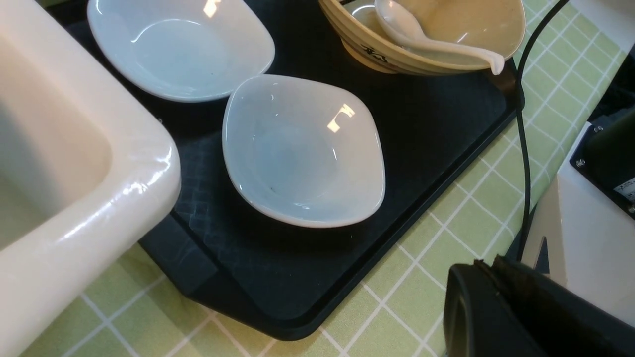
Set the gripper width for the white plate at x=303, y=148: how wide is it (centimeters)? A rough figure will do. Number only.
12

